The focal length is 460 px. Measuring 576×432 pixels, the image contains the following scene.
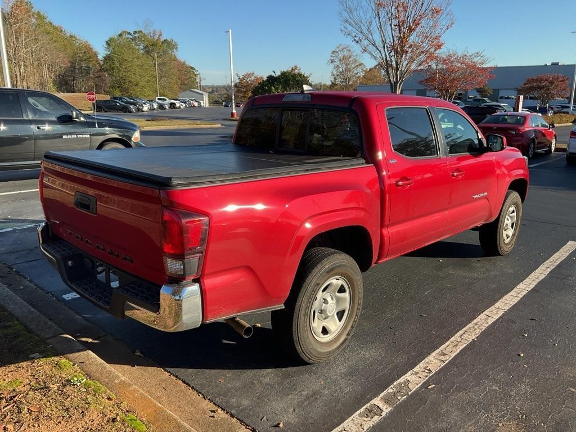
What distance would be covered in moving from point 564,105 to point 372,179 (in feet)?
200

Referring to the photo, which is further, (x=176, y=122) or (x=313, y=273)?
(x=176, y=122)

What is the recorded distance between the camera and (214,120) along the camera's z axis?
39750mm

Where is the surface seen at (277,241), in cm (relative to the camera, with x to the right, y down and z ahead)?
(-6, 15, 279)

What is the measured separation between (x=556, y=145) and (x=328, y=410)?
793 inches

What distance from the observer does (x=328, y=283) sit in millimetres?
3252

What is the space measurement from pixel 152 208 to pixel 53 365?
1435mm

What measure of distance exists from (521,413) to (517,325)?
4.19 ft

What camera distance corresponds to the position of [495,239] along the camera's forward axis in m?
5.53

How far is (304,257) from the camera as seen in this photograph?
3.15m

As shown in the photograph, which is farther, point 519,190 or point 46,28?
point 46,28

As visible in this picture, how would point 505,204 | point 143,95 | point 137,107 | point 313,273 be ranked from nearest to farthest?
1. point 313,273
2. point 505,204
3. point 137,107
4. point 143,95

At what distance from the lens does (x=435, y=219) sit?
430 cm

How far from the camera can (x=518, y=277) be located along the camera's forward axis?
16.6 ft

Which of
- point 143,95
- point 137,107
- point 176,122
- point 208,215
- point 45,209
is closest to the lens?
point 208,215

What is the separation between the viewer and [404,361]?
11.1 ft

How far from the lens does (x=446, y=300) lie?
444 centimetres

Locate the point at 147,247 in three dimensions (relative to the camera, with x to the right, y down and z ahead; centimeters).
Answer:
(-82, 18, 265)

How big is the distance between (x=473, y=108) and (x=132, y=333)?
27.5 m

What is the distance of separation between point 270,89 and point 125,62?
160ft

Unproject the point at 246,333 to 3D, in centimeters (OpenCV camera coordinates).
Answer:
(-26, 75, 291)

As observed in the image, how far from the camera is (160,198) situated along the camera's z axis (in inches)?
97.0

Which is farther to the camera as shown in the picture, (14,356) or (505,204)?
(505,204)
